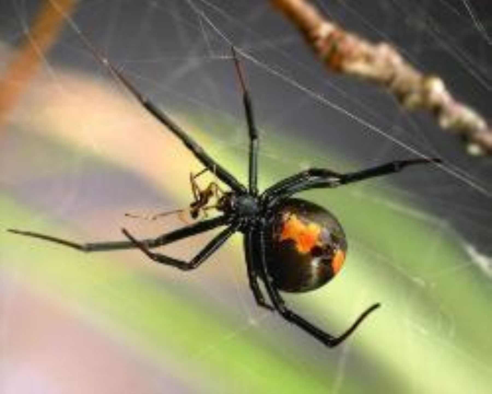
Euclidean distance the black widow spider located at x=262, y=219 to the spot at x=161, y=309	3.5 cm
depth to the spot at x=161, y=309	15.5 cm
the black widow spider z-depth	12.4 cm
